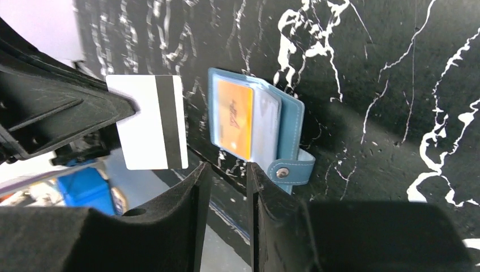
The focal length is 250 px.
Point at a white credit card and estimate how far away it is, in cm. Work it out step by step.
Location: (152, 135)
Opposite edges: (116, 124), (184, 119)
Span in pixels = sqrt((184 - 116)**2 + (124 - 119)**2) = 68 px
Physical span ~ 5.4 cm
Distance = focal length * physical span / span in pixels = 250 * 5.4 / 68 = 19.9 cm
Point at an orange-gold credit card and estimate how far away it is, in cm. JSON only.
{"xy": [235, 94], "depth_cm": 26.8}
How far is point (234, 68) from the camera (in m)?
0.276
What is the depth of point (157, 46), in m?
0.368
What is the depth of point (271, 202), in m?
0.084
